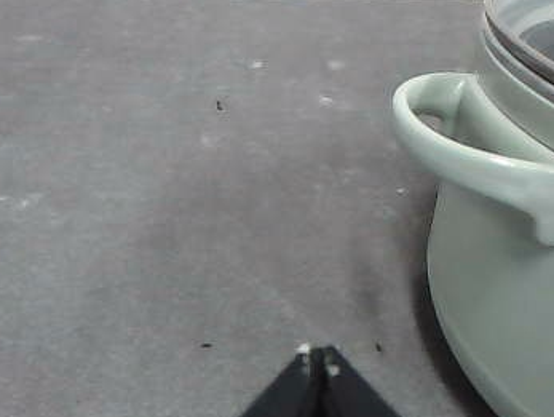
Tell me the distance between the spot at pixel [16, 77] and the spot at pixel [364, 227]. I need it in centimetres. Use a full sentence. The estimated distance from the spot at pixel [364, 227] to the spot at pixel [16, 77] is 30.6 cm.
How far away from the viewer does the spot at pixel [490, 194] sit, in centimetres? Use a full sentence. The camera sees the spot at pixel [490, 194] at a depth of 19.5 cm.
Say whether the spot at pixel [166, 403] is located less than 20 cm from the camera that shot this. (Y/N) N
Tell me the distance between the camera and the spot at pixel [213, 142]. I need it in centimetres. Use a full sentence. The distance from the camera to the spot at pixel [213, 142] is 46.8 cm.
